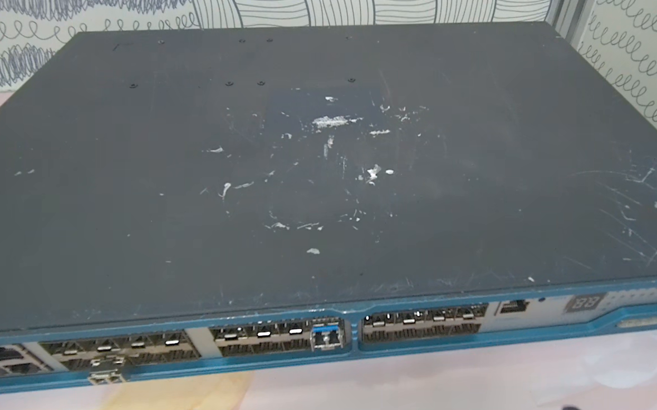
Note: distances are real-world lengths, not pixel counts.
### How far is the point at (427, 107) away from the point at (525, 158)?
~79 millimeters

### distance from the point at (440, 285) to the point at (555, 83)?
~209 millimeters

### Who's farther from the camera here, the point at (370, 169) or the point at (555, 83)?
The point at (555, 83)

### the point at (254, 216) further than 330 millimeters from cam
Nope

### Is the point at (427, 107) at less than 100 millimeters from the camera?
Nope

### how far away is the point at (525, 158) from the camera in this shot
~218 millimeters

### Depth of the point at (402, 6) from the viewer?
~407 millimeters

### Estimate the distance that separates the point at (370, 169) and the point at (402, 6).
~265 millimeters

